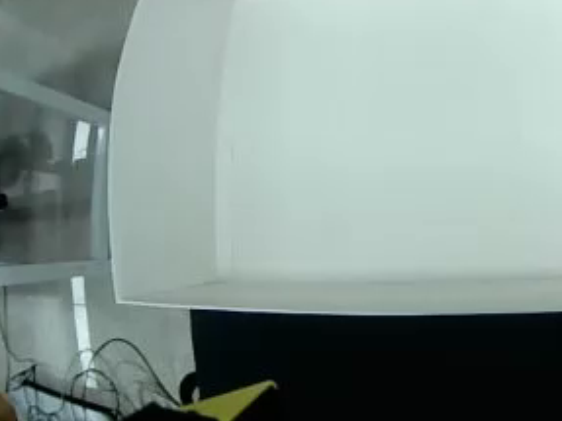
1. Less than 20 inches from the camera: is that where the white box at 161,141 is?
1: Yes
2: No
1: Yes
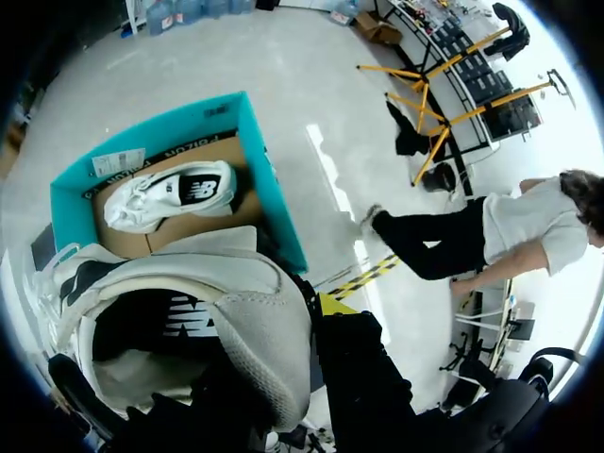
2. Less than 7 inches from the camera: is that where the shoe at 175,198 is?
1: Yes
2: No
2: No
